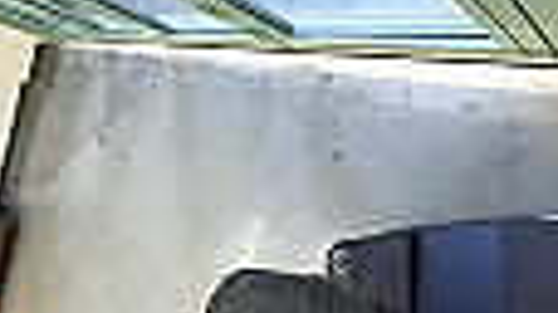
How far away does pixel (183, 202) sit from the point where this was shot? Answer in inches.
The depth is 77.0 in.
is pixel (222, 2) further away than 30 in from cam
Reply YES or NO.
YES
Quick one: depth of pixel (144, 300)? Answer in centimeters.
I'd say 204.5 cm.
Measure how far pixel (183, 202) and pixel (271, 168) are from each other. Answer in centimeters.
Around 55.7 cm, point to point.
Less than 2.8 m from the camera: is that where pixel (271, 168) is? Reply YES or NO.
YES
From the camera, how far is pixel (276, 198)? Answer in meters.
The camera is 1.540 m from pixel (276, 198).
